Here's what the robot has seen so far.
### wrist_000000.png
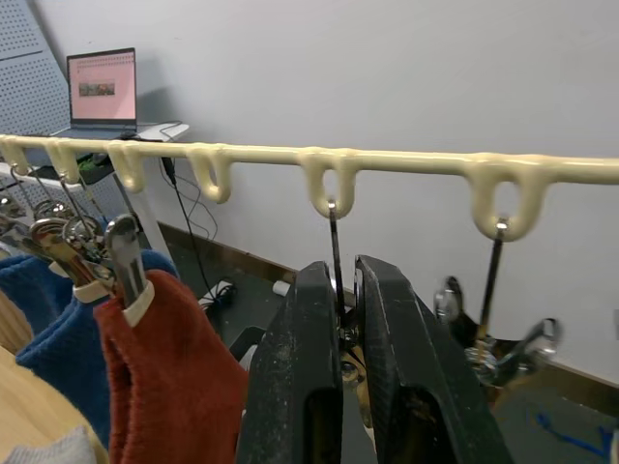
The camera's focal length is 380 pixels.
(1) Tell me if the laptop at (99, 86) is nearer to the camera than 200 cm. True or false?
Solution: true
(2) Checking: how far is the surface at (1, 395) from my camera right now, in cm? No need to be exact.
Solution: 38 cm
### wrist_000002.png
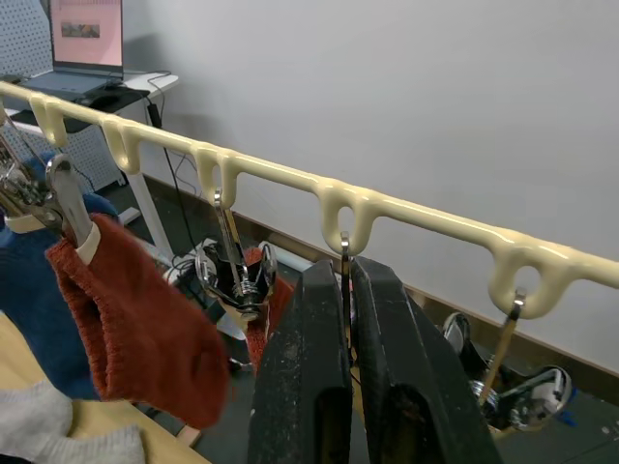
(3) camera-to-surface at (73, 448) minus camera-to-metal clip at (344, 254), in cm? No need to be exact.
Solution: 17 cm
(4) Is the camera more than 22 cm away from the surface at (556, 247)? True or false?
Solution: false
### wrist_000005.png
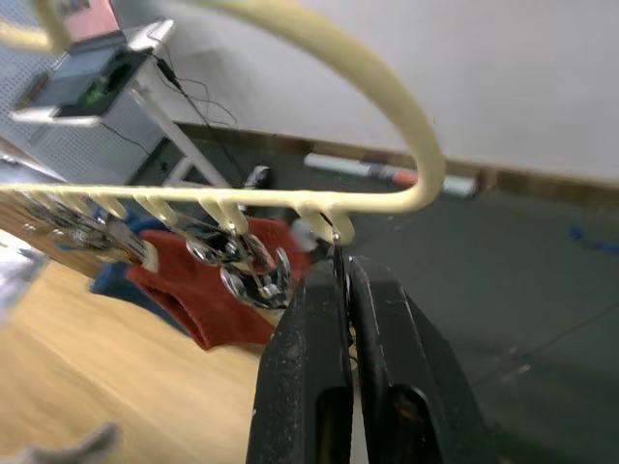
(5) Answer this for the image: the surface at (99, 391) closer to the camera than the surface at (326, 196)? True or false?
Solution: false
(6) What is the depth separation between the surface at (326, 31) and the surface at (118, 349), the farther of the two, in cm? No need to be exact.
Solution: 39 cm
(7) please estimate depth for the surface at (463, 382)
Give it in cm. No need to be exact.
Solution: 6 cm
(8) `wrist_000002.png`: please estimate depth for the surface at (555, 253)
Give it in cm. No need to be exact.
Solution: 11 cm
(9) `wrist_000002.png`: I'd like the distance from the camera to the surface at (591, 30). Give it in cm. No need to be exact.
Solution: 61 cm
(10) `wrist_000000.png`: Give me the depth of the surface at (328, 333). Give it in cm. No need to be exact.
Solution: 7 cm
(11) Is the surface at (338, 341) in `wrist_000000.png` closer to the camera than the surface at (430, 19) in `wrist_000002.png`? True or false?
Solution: true
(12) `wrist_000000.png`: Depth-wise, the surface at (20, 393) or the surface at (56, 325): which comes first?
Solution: the surface at (56, 325)
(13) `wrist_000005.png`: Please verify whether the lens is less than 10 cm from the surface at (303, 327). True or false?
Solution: true
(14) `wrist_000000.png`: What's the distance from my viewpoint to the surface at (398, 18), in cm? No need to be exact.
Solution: 75 cm
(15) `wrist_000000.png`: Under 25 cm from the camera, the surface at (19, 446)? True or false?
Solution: false
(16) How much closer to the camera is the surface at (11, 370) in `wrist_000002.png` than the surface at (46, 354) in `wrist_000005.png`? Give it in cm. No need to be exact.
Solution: 16 cm
